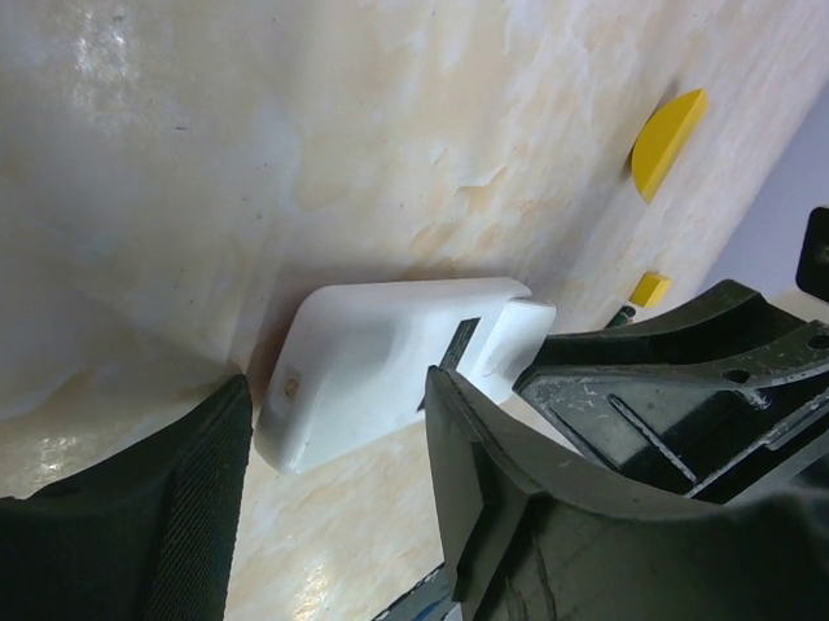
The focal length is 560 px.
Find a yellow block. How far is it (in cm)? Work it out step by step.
Location: (669, 128)
Edges: (644, 127), (681, 149)
Size in pixels = √((681 - 644)² + (149 - 127)²) = 43 px
Real size ≈ 2.2 cm
Depth = focal length · real size / size in pixels = 560 · 2.2 / 43 = 28.7 cm
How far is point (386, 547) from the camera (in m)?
0.320
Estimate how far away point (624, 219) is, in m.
0.323
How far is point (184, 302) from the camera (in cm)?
12.2
